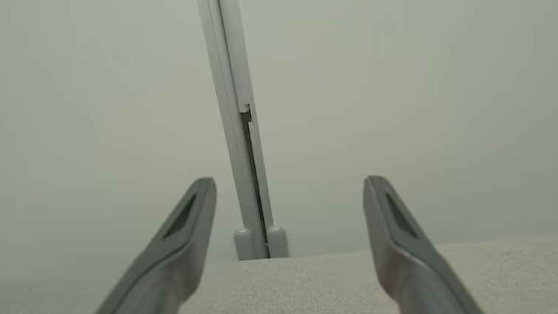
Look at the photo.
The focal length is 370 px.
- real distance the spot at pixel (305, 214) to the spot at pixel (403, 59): 350 millimeters
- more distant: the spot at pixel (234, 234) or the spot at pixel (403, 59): The spot at pixel (234, 234)
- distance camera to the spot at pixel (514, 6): 598 millimeters
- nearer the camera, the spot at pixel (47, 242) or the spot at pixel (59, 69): The spot at pixel (59, 69)
